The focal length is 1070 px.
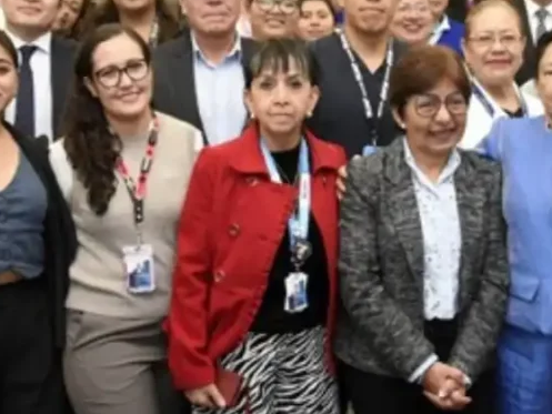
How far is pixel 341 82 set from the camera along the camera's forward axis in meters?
3.25

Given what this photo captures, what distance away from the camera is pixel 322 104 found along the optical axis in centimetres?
323

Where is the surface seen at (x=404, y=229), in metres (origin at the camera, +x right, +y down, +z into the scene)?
(0.31, 0.05, 2.61)

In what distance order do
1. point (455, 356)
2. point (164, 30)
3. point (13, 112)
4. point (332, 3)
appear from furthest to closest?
point (332, 3) > point (164, 30) > point (13, 112) > point (455, 356)

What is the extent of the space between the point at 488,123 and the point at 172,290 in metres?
1.13

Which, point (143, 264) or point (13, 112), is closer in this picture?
point (143, 264)

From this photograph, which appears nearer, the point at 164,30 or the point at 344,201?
the point at 344,201

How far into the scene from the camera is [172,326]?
2.63 metres

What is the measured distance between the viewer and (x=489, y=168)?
2.72 meters

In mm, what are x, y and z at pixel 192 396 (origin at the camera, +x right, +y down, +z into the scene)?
(-204, 465, 2640)

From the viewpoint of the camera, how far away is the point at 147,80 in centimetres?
276

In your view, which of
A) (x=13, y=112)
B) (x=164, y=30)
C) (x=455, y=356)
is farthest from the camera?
(x=164, y=30)

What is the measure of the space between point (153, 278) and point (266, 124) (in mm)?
482

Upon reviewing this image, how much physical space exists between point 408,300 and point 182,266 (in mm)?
559

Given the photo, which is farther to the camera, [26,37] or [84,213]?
[26,37]

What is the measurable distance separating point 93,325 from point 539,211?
1.15 meters

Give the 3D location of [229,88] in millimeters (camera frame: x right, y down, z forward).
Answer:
(-149, -380, 3405)

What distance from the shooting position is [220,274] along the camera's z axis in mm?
2608

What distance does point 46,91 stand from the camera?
3471 mm

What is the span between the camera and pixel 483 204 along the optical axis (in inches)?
105

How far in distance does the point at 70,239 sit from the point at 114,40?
0.53 meters

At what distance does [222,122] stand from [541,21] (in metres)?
1.73

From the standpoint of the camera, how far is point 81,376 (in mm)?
2727
